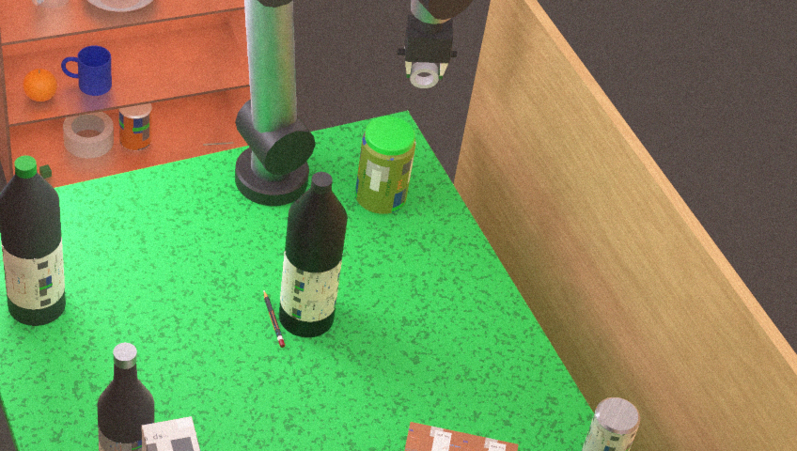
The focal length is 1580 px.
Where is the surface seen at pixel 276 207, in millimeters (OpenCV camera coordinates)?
(-205, -31, 2649)

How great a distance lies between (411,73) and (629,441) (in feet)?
2.54

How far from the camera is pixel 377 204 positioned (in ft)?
8.67

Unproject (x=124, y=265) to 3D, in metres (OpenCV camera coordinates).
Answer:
(-0.439, 0.064, 2.524)

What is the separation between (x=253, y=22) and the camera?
2.38 meters

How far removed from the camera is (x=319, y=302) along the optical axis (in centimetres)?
240.7

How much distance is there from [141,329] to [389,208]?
477 millimetres

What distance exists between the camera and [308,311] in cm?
241.9

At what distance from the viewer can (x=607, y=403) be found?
7.520ft

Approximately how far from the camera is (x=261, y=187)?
2628 millimetres

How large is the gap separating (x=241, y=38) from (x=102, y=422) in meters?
1.61

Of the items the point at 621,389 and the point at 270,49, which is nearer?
the point at 270,49

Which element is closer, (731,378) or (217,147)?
(731,378)

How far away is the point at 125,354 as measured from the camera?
2.03 metres

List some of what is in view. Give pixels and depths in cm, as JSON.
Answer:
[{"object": "jar", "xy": [385, 164], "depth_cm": 257.3}]

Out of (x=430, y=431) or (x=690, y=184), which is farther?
(x=690, y=184)

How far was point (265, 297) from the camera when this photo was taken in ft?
8.21

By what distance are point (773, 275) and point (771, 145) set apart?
1.451 feet
